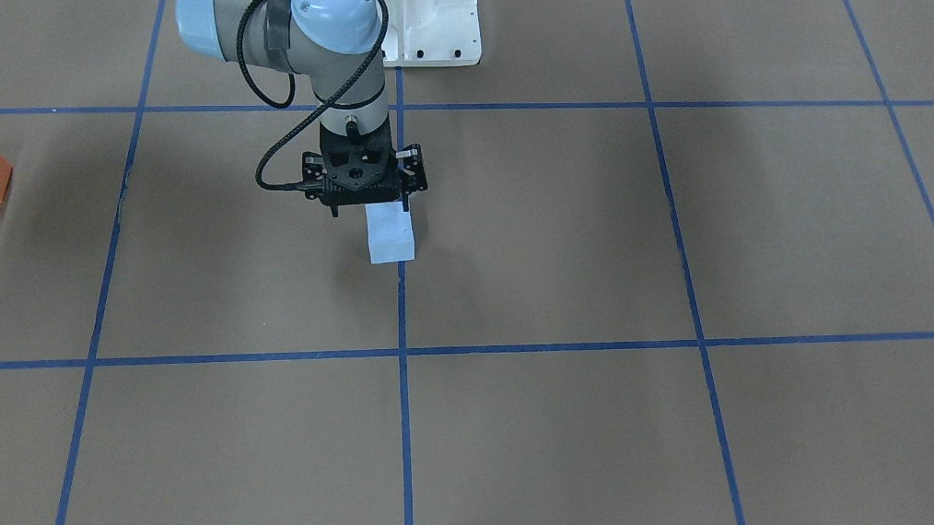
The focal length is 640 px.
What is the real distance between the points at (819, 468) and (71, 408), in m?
0.931
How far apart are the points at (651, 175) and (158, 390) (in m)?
0.754
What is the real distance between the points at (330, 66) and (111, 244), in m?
0.478
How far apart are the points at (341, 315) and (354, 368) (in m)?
0.076
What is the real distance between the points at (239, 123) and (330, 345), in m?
0.386
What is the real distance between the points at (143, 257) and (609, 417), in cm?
66.2
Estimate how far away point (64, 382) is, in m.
0.799
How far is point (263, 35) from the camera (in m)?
0.587
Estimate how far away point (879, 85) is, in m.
1.067
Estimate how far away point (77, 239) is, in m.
0.881
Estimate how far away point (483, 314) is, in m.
0.859
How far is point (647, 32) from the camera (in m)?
1.080
